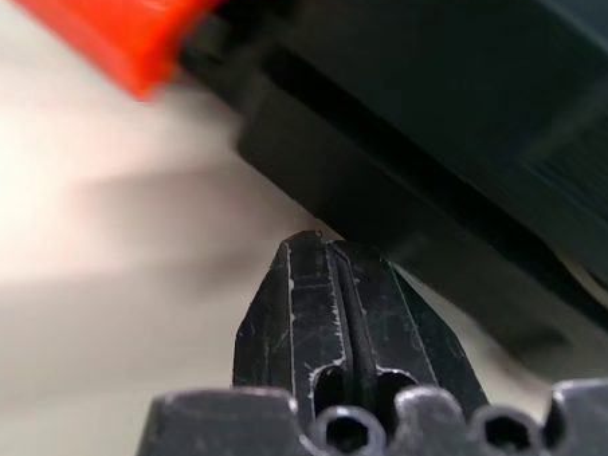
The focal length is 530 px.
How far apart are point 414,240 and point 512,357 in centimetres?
4.0

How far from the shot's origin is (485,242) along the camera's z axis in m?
0.080

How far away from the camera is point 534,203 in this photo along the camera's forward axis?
2.92 inches

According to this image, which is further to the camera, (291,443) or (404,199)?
(404,199)

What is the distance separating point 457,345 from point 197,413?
34 millimetres

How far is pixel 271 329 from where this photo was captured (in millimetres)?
67

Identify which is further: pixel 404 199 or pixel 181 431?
pixel 404 199

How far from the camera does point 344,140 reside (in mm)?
78

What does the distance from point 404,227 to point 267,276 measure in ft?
0.084

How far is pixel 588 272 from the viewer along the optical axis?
76mm

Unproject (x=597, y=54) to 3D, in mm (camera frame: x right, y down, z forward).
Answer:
(37, -22, 68)

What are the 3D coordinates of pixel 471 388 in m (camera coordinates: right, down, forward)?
(0.019, 0.018, 0.061)

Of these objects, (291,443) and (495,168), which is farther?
(495,168)

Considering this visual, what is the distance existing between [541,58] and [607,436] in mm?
46

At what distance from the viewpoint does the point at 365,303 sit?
71mm

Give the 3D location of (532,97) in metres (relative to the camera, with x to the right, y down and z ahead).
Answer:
(0.031, -0.018, 0.072)

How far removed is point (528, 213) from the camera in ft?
0.245

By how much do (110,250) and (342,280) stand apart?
0.150ft

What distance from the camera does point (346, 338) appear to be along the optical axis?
0.064m

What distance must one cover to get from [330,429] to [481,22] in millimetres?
53

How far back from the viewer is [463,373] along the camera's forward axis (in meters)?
0.063
